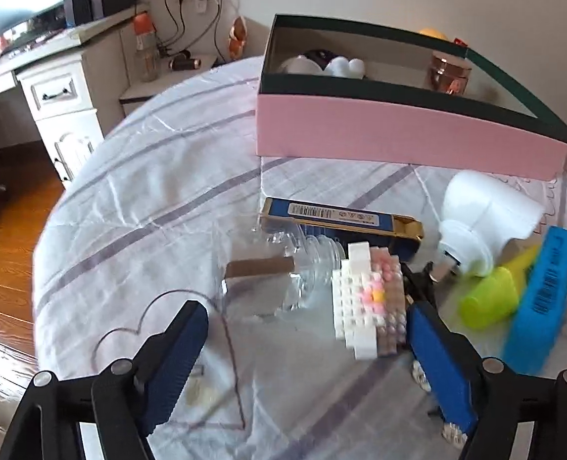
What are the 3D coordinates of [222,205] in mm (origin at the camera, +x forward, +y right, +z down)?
(167, -34, -14)

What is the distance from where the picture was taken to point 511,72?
1.109m

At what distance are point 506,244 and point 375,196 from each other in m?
0.086

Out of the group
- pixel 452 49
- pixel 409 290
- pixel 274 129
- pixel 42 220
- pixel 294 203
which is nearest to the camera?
pixel 409 290

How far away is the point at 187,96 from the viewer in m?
0.259

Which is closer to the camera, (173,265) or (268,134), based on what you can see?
(173,265)

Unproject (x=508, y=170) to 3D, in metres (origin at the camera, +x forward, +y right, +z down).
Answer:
(0.205, 0.192, -0.051)

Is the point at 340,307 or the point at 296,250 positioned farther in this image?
the point at 296,250

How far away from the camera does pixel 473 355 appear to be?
2.70 inches

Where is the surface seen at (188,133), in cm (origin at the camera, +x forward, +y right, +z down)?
(21.6, -7.3, -7.3)

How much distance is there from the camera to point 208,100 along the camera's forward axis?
253 mm

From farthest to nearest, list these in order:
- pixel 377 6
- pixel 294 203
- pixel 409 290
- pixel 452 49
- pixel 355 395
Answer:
pixel 377 6, pixel 452 49, pixel 294 203, pixel 409 290, pixel 355 395

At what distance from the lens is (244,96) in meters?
0.261

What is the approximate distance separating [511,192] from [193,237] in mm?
163

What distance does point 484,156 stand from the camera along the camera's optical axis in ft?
0.645

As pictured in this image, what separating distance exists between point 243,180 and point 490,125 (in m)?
0.181

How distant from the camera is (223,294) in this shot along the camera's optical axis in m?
0.129

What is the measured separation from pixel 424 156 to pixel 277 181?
11.0 centimetres

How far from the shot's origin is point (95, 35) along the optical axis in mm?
683

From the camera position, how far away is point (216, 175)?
0.604 ft

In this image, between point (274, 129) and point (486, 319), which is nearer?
point (486, 319)

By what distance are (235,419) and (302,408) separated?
0.083ft

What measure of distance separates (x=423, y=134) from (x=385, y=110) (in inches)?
1.39
